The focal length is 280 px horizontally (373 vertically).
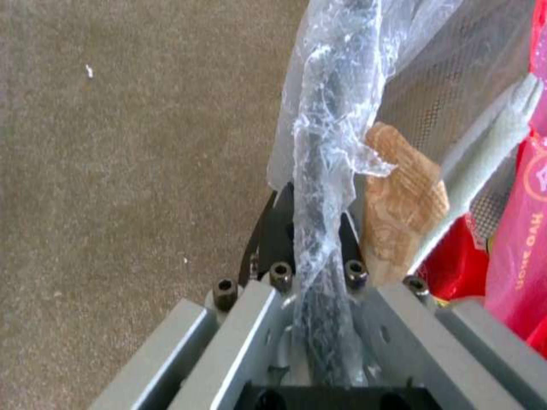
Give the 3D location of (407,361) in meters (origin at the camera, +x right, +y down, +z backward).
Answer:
(0.036, 0.031, -0.074)

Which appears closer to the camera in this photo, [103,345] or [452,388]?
[452,388]

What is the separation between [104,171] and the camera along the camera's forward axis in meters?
0.335

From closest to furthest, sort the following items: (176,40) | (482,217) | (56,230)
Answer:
1. (482,217)
2. (56,230)
3. (176,40)

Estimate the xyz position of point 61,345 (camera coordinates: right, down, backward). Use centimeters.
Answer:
(-21.0, 10.4, -27.2)

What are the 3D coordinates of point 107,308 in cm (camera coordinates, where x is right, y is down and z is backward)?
(-17.7, 8.2, -29.3)

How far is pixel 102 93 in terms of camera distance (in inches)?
14.35

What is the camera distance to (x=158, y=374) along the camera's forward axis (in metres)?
0.066

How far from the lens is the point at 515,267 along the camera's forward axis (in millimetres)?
191

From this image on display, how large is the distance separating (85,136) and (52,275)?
0.131m

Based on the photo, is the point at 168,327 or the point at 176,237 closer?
the point at 168,327

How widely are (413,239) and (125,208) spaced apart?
0.311 metres

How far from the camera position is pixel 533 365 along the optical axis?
64 millimetres

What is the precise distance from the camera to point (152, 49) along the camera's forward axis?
0.409 metres

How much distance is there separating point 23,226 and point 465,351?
386 mm

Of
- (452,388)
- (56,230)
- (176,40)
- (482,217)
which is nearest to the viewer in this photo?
(452,388)

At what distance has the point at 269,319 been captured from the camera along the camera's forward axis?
0.279ft

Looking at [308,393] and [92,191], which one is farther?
[92,191]

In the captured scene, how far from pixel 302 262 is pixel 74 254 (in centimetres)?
30.2

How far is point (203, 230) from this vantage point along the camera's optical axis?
1.152 ft

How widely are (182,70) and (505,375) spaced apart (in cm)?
43.7

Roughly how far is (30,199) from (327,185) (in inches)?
13.76

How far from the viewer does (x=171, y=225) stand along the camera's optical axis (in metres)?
0.340
